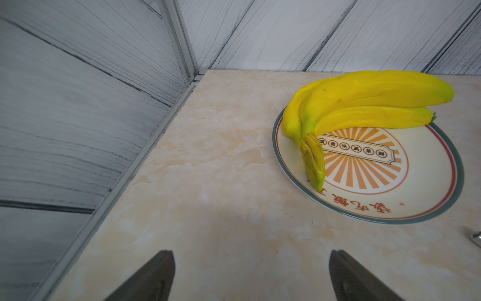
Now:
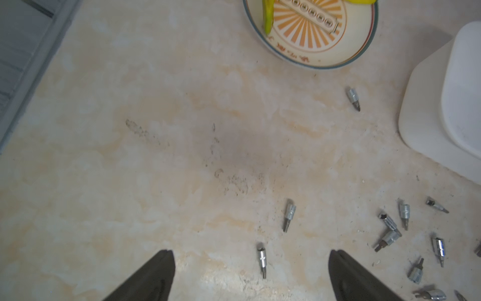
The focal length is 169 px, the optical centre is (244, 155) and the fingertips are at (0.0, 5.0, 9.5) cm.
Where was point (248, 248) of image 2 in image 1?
out of view
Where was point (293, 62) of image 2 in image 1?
[368, 219]
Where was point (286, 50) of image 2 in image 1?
[349, 202]
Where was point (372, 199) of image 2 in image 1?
out of view
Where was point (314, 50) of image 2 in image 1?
[383, 190]
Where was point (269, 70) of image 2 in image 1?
[333, 230]
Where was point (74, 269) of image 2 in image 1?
out of view
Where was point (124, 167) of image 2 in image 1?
out of view
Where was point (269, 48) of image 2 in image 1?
[329, 207]
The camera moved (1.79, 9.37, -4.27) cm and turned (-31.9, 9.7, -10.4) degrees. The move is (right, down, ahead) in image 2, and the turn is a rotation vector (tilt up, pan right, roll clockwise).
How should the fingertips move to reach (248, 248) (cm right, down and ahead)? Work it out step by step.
Match in image 1: out of view, so can't triangulate
Depth by eye ≈ 20.9 cm
Right of the camera ≈ 0.5 cm
Down from the camera ≈ 10.7 cm
From the fingertips = (right, down, depth) - fingertips = (0.5, 10.7, 20.9) - (0.0, 5.0, 9.5) = (0.5, 5.7, 11.4) cm
Between the fingers? no
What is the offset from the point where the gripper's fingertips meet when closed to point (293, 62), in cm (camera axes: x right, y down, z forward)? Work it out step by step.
Match in image 1: (368, 219)
Lens distortion: small, but non-square pixels can throw off triangulation
Depth by eye ≈ 22.2 cm
Right of the camera ≈ 6.5 cm
Down from the camera ≈ -11.5 cm
From the fingertips = (right, down, depth) - fingertips = (6.5, -11.5, 22.2) - (0.0, 5.0, 9.5) = (6.5, -16.5, 12.7) cm
Between the fingers? no
